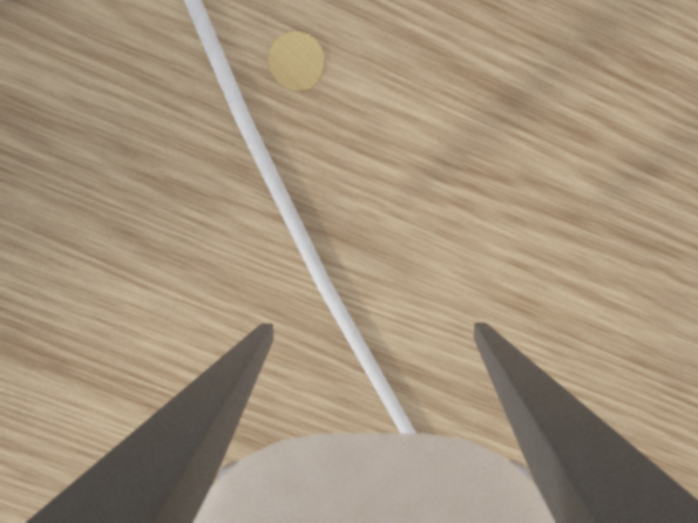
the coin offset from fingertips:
left 2.8 cm; up 8.9 cm; forward 3.6 cm
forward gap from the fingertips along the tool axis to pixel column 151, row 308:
3.8 cm
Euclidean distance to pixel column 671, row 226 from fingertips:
12.4 cm
